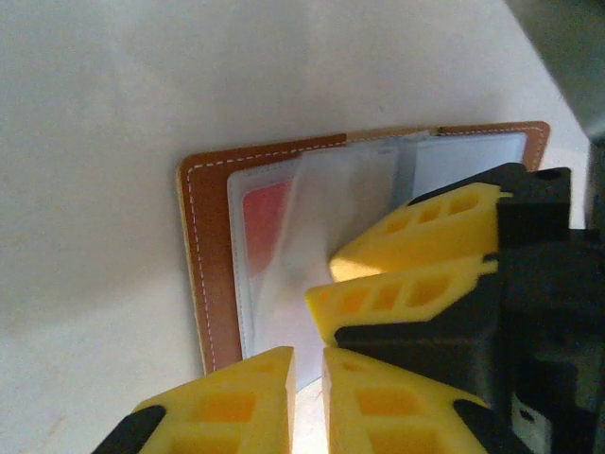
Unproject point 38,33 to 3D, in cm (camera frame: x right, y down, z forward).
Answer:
(-5.3, -3.9, 7.4)

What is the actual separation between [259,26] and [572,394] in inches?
4.36

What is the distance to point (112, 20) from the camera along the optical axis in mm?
80

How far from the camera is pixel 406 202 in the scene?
141 mm

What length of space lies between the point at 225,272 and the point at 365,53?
0.274 ft

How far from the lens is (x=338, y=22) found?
0.110 m

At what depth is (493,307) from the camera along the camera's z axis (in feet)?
0.228

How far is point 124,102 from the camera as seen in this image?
0.087 meters

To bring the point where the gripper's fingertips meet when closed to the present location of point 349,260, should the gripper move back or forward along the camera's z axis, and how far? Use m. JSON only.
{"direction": "forward", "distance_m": 0.039}

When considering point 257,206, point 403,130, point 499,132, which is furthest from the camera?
point 499,132

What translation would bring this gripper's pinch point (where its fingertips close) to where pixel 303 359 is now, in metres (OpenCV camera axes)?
(-0.001, 0.022, 0.066)

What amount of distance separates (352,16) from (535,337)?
99mm

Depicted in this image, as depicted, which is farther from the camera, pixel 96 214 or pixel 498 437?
pixel 96 214

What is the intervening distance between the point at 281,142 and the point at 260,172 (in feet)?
0.037

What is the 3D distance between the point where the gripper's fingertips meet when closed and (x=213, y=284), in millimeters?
42

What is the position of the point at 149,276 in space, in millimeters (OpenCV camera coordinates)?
(-44, 14, 106)

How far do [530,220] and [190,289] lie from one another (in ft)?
0.322

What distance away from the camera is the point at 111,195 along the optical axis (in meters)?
0.092

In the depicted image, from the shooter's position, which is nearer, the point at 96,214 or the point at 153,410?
the point at 153,410

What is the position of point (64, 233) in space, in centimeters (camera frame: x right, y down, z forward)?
(-5.8, 0.2, 9.0)

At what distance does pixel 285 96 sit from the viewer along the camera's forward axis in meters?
0.109

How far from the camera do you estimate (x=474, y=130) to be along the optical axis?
0.544ft

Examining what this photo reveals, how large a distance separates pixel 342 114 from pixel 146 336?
0.307 feet

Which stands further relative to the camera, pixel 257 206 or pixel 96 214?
pixel 257 206

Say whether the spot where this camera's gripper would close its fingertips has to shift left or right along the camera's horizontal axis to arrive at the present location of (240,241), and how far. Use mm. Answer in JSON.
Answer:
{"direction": "left", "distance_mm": 21}

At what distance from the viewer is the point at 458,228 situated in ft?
0.349

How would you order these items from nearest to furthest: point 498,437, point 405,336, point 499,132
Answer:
point 498,437 < point 405,336 < point 499,132
